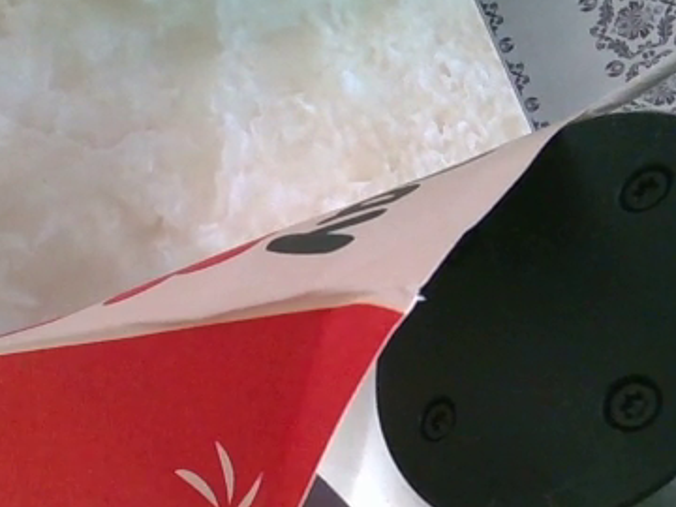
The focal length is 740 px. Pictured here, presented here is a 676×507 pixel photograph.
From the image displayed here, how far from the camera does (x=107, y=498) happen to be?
0.330 ft

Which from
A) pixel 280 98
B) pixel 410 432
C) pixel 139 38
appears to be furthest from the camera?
pixel 280 98

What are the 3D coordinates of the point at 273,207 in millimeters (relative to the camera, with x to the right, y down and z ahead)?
(-39, -27, 444)

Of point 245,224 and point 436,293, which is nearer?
point 436,293

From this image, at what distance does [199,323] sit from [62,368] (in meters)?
0.035

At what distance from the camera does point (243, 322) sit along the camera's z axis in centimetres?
8.8

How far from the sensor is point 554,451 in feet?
0.299

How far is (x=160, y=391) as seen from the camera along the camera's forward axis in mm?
96

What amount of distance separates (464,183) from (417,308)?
0.020m

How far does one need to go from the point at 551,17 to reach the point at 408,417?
0.659 m

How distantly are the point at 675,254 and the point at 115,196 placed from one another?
318 mm

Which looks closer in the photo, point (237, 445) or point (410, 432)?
point (237, 445)

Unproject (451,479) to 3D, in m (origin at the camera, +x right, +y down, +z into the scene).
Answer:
(0.015, 0.031, 0.101)

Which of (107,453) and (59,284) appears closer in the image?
(107,453)

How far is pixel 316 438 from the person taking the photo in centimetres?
7.7

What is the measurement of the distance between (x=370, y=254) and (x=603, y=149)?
0.112ft

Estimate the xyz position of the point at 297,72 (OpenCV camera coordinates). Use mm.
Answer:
(-27, -114, 484)

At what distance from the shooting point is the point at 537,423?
0.095m

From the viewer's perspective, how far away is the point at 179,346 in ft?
0.313

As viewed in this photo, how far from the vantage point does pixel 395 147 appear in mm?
536

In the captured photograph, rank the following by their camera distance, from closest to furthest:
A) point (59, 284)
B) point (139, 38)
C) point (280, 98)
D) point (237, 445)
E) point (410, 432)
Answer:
point (237, 445) < point (410, 432) < point (59, 284) < point (139, 38) < point (280, 98)

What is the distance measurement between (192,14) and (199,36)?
0.013m

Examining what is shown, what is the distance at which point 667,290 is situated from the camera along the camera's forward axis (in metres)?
0.090
